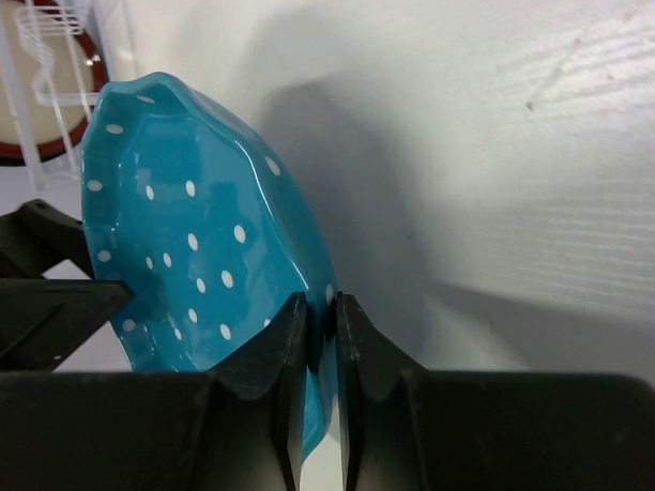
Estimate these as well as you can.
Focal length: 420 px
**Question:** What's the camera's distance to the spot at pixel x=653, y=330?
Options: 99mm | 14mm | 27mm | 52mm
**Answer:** 99mm

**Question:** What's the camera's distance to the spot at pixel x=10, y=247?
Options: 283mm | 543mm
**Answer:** 283mm

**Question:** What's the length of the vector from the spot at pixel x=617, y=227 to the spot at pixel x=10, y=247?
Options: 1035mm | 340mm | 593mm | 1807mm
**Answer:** 340mm

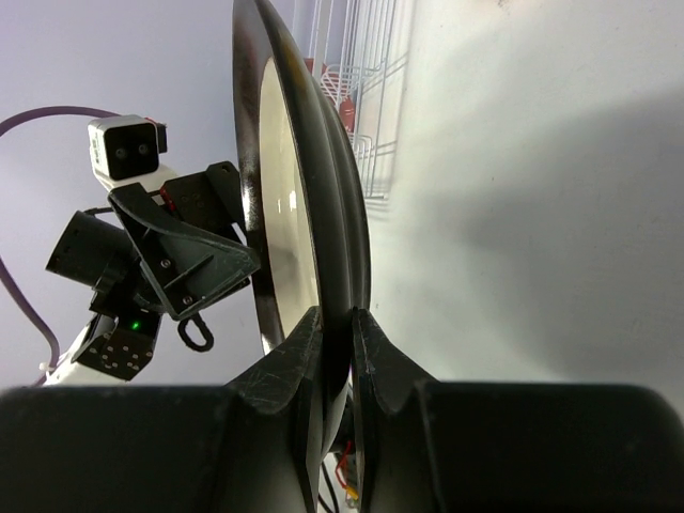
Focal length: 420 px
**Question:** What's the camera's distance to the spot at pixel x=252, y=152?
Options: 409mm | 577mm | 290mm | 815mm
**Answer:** 290mm

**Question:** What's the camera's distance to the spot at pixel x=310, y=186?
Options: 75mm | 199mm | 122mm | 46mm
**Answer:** 122mm

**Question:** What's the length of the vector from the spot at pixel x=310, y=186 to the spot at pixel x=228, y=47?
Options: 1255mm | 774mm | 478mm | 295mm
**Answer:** 774mm

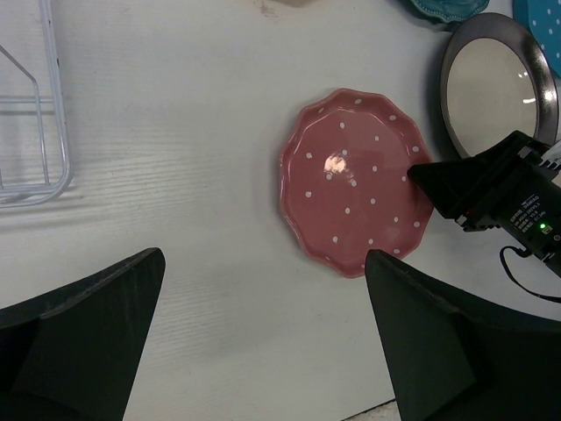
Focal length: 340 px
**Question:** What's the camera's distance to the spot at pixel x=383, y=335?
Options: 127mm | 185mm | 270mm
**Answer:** 127mm

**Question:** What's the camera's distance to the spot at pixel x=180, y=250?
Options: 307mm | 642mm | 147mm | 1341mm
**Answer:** 307mm

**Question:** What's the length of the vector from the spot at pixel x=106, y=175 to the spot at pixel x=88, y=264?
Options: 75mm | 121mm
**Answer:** 75mm

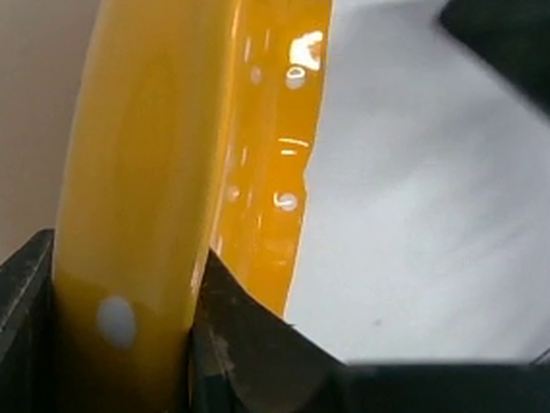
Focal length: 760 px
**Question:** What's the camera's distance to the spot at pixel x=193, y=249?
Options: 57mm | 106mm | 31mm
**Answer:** 106mm

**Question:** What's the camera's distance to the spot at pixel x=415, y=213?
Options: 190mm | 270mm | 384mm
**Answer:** 384mm

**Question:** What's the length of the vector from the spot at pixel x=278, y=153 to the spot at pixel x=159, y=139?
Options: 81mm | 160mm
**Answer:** 160mm

